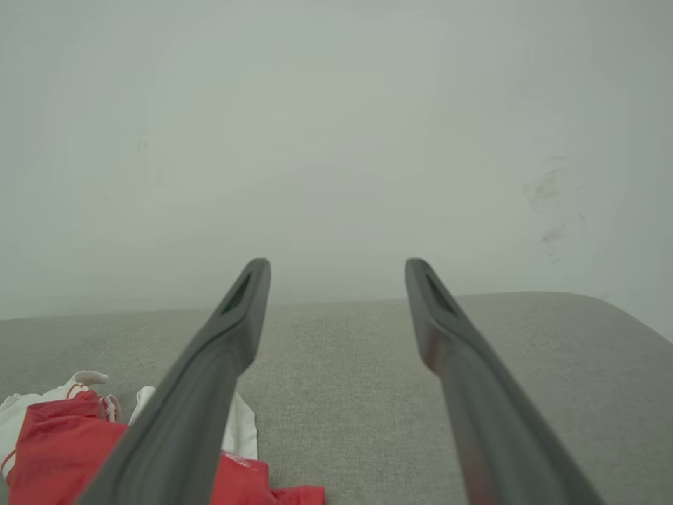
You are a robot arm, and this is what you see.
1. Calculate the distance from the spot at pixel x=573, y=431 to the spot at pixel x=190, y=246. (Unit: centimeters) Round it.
67 centimeters
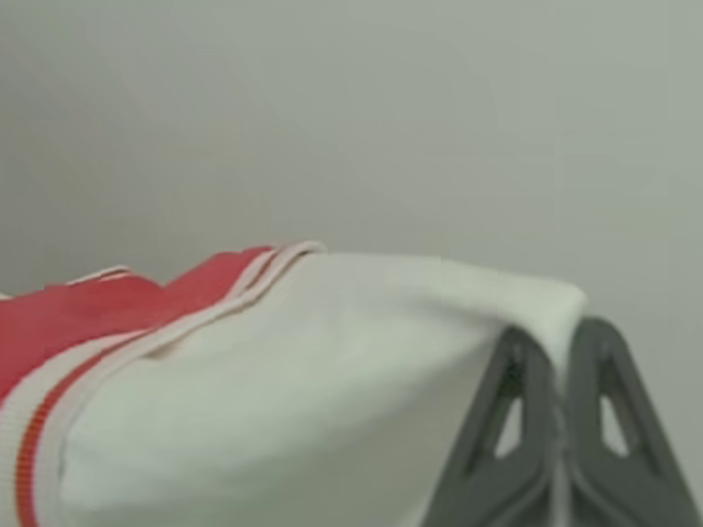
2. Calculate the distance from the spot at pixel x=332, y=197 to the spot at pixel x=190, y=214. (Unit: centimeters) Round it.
7 centimeters
